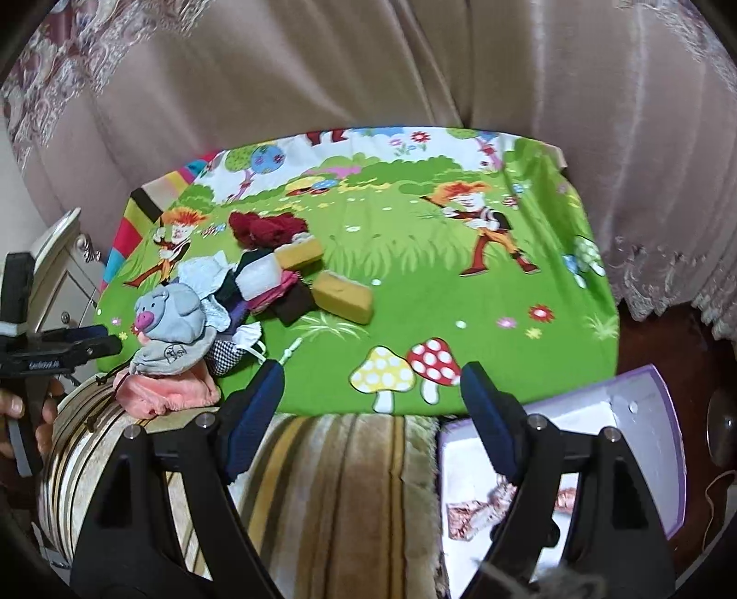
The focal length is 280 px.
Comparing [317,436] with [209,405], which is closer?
[317,436]

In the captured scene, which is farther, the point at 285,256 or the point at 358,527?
the point at 285,256

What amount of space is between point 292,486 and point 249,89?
2.356 ft

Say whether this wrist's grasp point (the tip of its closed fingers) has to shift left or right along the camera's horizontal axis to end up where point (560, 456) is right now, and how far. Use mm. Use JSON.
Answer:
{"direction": "right", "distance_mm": 50}

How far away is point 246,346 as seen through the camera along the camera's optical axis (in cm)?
27.5

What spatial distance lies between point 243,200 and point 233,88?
28.3cm

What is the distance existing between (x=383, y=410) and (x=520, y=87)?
666mm

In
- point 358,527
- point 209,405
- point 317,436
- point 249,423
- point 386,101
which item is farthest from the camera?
point 386,101

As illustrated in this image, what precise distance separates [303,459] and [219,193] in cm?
67.6

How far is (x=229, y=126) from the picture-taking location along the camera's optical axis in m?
0.58

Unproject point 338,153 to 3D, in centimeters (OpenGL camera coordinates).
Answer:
(-8.4, 32.7, -63.9)

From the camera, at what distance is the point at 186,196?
573 millimetres

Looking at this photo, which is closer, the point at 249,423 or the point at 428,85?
the point at 249,423

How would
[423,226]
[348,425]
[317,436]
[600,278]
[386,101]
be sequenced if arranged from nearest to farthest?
[317,436] < [348,425] < [600,278] < [423,226] < [386,101]

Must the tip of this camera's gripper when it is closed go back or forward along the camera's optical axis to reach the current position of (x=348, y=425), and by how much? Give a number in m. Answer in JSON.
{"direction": "forward", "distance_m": 0.090}

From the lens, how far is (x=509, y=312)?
0.31m

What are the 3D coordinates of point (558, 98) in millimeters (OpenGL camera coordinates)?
(404, 410, -415)

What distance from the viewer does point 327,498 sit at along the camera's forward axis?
0.14 metres

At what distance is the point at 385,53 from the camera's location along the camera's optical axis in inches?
17.34

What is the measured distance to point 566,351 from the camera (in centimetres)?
26.5

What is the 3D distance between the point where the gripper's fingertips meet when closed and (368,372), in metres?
0.16

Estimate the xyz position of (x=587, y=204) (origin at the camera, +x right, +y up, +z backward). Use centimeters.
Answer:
(56.7, 21.8, -56.5)

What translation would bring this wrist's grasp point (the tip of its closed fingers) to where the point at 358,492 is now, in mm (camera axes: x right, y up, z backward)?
(-11, -99, -22)

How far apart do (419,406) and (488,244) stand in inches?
10.22

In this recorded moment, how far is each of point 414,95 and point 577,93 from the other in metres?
0.38

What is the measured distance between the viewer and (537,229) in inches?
15.40

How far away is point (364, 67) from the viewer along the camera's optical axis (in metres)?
0.47
